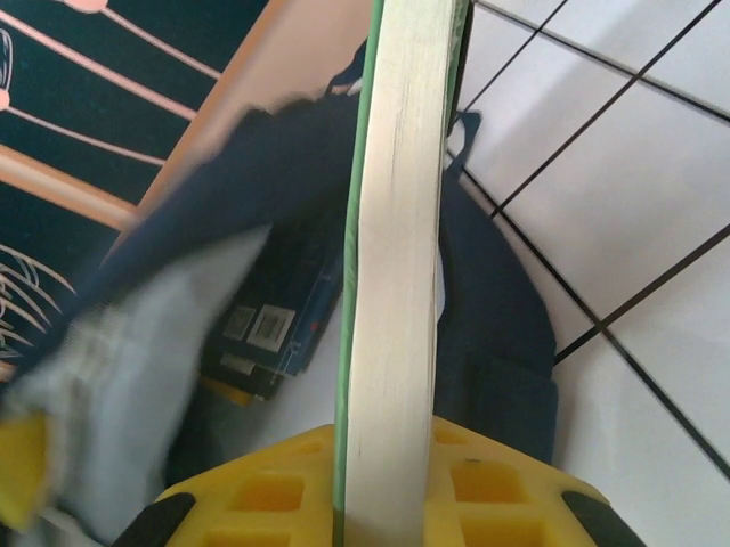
Does the green book at (399,228) or the backpack at (491,331) sit farther from the camera?
Answer:
the backpack
Where along the depth axis is the spot at pixel (653,209), counting from the camera, in centimeters?
Answer:
21.0 cm
How far is the spot at pixel (623,35) from where the picture was taken, in centimeters?
Answer:
26.0 cm
